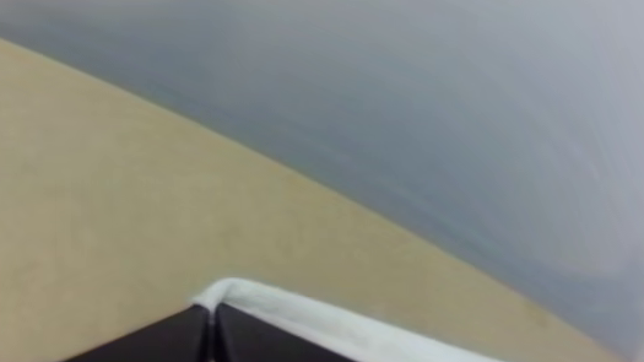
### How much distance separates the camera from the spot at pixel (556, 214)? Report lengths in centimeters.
44.4 cm

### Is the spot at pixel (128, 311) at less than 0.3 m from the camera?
Yes

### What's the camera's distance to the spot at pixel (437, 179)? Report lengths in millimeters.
429 mm

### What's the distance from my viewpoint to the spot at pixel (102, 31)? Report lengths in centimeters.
33.8 cm

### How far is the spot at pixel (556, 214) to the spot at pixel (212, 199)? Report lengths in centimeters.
40.7 cm

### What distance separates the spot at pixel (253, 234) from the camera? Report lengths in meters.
0.222 m

